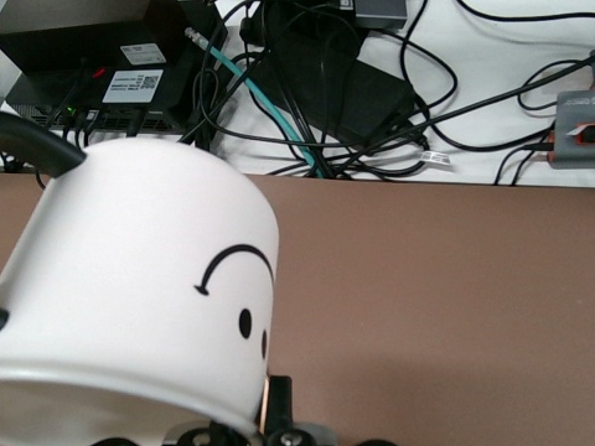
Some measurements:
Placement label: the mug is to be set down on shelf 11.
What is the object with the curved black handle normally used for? Holding drinks
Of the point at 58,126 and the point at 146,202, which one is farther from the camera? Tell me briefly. Farther: the point at 58,126
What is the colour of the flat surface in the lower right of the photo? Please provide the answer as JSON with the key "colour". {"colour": "brown"}
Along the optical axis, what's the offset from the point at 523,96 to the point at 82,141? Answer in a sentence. The point at 82,141 is 10.2 centimeters farther back.
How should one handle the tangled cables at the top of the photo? Untangle them gently, without pulling
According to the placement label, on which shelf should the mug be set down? Shelf 11
